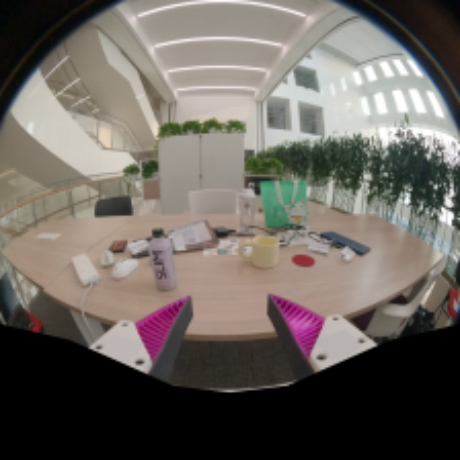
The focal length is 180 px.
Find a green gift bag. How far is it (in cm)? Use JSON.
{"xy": [276, 204], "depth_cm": 94.4}
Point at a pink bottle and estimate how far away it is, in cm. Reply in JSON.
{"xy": [159, 261], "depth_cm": 42.4}
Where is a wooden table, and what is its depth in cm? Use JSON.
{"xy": [206, 292], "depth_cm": 46.2}
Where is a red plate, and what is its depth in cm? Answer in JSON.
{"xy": [307, 259], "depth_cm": 63.1}
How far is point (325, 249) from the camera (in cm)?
68.4
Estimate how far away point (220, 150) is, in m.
3.047
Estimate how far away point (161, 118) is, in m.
6.116
